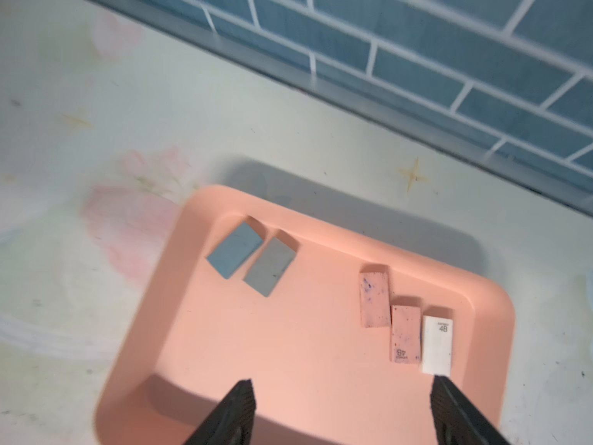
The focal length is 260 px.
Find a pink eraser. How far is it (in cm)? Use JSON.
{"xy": [374, 281], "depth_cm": 24.3}
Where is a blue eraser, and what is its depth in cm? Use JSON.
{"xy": [235, 248], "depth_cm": 23.9}
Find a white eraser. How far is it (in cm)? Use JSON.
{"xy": [436, 326], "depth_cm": 24.2}
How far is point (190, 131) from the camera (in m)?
0.27
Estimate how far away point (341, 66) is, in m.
0.30
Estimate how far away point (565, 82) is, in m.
0.21
